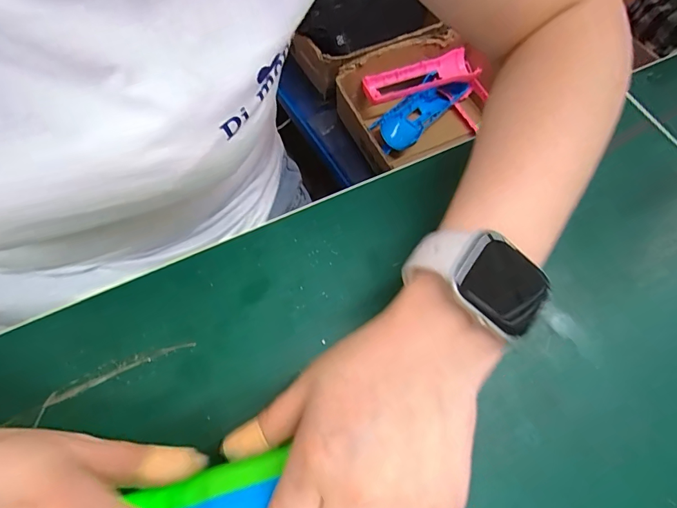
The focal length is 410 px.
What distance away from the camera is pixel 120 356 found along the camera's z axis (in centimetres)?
26.0

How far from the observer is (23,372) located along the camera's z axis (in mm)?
250

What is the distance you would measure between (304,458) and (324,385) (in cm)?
3.2

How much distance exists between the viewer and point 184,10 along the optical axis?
0.176m

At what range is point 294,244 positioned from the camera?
11.84 inches

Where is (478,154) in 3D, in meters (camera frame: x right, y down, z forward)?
(0.084, -0.060, 0.248)

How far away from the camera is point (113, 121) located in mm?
183

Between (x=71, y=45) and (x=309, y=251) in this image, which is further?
(x=309, y=251)

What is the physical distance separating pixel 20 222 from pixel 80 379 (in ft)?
0.361

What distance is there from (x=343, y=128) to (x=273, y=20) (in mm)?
386

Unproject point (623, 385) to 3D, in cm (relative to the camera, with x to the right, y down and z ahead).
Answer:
(18.8, 8.7, 27.1)

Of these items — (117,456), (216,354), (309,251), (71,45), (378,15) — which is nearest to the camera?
(71,45)

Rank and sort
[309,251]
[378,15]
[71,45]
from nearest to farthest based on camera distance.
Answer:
1. [71,45]
2. [309,251]
3. [378,15]

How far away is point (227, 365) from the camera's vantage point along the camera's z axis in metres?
0.264

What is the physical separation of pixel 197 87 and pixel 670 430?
33.9 centimetres

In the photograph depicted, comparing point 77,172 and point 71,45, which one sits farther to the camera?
point 77,172

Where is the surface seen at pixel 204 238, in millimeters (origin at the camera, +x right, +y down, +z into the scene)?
(-106, -12, 327)

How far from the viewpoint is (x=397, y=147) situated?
544 mm

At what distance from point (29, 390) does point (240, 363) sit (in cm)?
12.4

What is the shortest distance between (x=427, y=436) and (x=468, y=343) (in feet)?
0.145

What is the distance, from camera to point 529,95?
0.233 m

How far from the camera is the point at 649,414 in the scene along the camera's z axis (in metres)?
0.263
